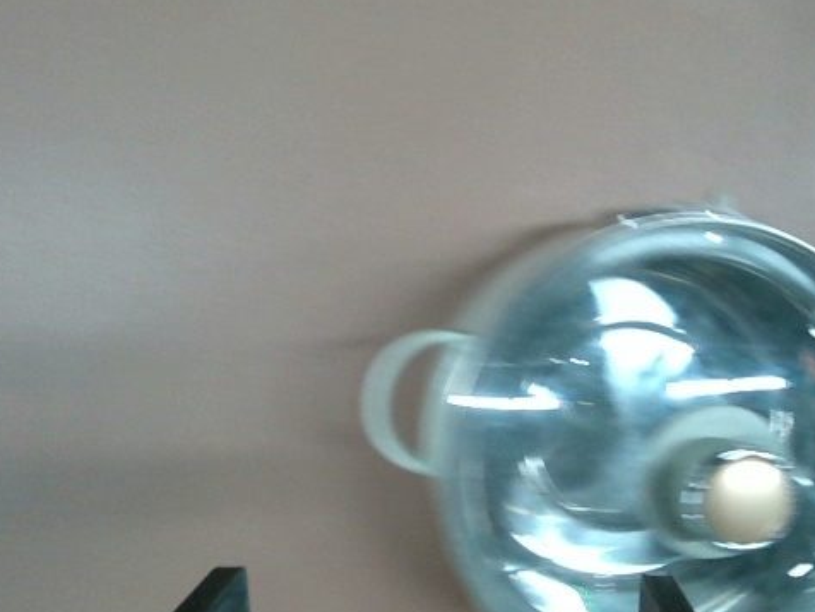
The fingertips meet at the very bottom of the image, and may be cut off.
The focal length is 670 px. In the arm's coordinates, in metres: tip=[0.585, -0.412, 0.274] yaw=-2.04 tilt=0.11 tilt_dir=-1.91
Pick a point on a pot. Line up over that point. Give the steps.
Pot: at (685, 487)
Going straight down, the gripper lands at: (430, 467)
Offset right in the image: about 0.102 m
Offset up in the image: about 0.001 m
Image right, in the arm's axes = (cos(yaw), sin(yaw)) = (cos(-2.04), sin(-2.04)) = (-0.452, -0.892)
Image up, in the arm's axes = (-sin(yaw), cos(yaw)) = (0.892, -0.452)
Move = offset right * image right + offset up * image up = 0.102 * (-0.452, -0.892) + 0.001 * (0.892, -0.452) = (-0.045, -0.091) m
Goal = tip + move = (0.585, -0.412) + (-0.045, -0.091) = (0.540, -0.503) m
Distance to move = sqrt((-0.045)^2 + (-0.091)^2) = 0.102 m
Lined up before moving (within 0.02 m)? 0.102 >= 0.02, so no
